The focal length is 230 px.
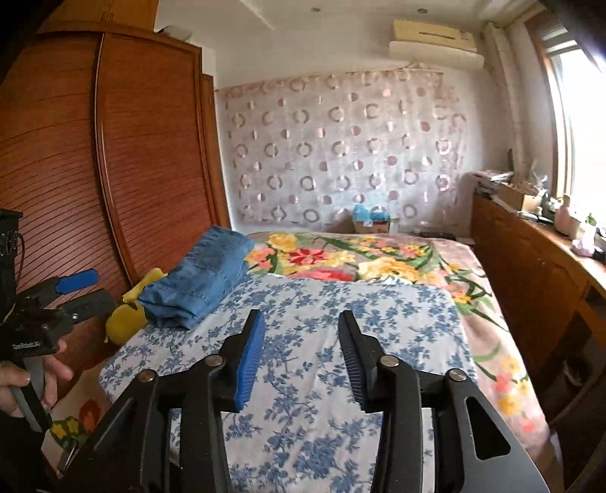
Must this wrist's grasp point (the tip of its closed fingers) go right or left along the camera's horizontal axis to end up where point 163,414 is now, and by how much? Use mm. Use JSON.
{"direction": "left", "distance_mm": 47}

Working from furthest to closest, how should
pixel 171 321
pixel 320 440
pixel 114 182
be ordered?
pixel 114 182 > pixel 171 321 > pixel 320 440

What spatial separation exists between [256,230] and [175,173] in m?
1.384

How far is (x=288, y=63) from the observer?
5.152 ft

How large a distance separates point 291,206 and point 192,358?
76.22 inches

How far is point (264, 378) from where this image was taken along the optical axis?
0.283 metres

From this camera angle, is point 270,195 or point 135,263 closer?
point 135,263

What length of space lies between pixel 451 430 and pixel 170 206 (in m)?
1.186

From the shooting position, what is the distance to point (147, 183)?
82.0 centimetres

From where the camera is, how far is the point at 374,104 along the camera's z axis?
5.170 ft

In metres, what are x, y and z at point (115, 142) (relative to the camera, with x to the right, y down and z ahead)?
(-0.715, -0.455, 0.608)

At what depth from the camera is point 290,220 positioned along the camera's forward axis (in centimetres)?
220.6

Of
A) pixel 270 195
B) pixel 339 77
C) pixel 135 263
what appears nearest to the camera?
pixel 135 263

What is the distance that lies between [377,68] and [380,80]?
4.98 inches

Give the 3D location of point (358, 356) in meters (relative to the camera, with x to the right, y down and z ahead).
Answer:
(0.022, 0.036, 0.082)

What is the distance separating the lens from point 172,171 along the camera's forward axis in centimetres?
95.6

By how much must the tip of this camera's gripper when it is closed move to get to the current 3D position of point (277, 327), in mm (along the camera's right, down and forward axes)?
(-40, 78, 260)

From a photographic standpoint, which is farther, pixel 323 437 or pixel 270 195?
pixel 270 195

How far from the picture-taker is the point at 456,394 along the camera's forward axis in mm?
54

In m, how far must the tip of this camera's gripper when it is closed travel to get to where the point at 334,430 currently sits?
0.168

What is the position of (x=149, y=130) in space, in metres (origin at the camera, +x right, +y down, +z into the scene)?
(-0.671, -0.576, 0.764)

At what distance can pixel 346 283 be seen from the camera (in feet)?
1.633

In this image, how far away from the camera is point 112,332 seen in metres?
0.495

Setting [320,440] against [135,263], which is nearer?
[320,440]

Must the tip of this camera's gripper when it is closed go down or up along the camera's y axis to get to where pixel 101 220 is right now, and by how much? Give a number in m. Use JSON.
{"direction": "up", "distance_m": 0.183}

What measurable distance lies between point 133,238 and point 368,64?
2.111 metres

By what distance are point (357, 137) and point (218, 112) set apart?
137.8cm
